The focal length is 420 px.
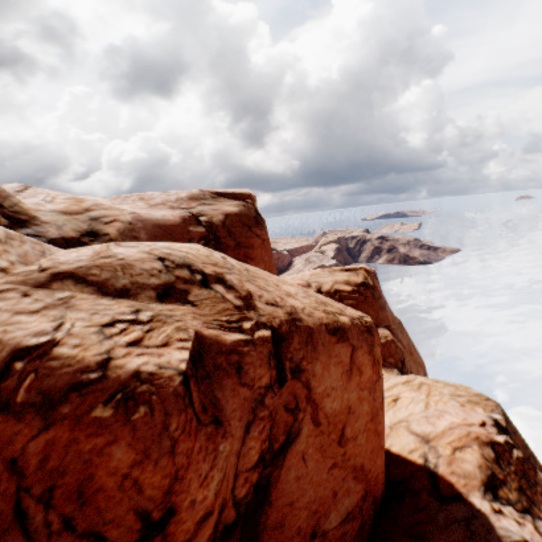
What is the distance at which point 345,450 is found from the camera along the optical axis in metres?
16.4

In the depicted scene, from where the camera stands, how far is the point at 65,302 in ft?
38.7

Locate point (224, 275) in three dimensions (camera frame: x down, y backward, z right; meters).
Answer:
(0.09, -15.42, -1.57)

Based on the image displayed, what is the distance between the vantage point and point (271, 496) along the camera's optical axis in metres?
14.1

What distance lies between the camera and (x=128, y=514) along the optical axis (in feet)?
30.6

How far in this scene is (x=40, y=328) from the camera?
34.3 feet

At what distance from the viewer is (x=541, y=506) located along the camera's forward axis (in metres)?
17.8

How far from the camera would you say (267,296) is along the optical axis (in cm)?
1587

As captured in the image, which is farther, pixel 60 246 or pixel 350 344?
pixel 350 344

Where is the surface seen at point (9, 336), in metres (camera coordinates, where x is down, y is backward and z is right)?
(1.30, -9.99, -5.45)

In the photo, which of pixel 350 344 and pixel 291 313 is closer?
pixel 291 313

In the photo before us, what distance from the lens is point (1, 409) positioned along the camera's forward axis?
29.6ft

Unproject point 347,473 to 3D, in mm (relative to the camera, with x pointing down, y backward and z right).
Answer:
(7337, -16435, 2910)

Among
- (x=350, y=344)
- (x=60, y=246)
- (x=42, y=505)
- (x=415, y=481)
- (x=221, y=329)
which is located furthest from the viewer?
(x=415, y=481)

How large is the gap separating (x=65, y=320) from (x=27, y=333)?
0.95m

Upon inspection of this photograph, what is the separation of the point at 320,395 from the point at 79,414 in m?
8.52

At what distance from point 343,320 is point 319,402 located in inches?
145

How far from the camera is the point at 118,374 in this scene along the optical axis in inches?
392

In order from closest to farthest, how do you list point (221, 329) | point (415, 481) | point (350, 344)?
point (221, 329) → point (350, 344) → point (415, 481)

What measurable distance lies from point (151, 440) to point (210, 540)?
299 centimetres

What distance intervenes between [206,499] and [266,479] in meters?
4.24

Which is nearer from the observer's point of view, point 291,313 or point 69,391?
point 69,391

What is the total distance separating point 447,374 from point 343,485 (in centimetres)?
4881
